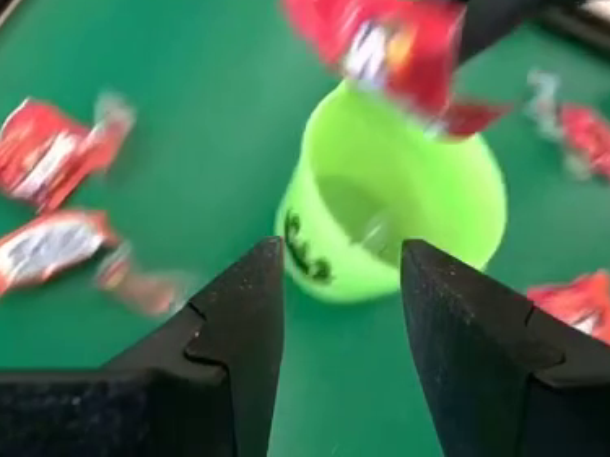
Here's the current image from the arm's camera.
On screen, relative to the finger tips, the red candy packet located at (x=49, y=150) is higher.
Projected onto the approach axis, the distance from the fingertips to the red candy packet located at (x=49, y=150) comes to 26.2 centimeters.
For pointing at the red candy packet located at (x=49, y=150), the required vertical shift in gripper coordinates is down.
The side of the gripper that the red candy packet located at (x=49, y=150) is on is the left.
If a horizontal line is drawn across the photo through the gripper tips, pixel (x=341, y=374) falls below it.
